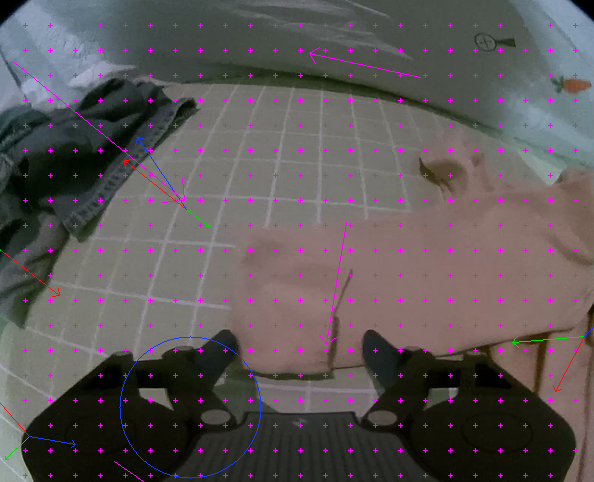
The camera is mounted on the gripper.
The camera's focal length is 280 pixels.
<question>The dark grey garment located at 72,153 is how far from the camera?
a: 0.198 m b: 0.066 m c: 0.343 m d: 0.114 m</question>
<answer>a</answer>
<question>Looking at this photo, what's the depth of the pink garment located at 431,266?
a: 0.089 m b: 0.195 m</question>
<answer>b</answer>
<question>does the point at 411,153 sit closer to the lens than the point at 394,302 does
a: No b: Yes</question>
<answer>a</answer>
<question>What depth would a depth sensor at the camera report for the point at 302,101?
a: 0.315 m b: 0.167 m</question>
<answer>a</answer>
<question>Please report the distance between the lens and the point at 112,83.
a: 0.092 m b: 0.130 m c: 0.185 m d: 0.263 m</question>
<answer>d</answer>
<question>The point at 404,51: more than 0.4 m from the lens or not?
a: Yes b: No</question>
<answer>b</answer>
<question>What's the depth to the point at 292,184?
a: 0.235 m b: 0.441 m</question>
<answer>a</answer>
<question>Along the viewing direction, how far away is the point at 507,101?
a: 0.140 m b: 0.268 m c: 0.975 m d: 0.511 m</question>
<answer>b</answer>
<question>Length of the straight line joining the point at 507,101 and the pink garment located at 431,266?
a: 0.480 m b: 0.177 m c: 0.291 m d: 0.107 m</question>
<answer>c</answer>
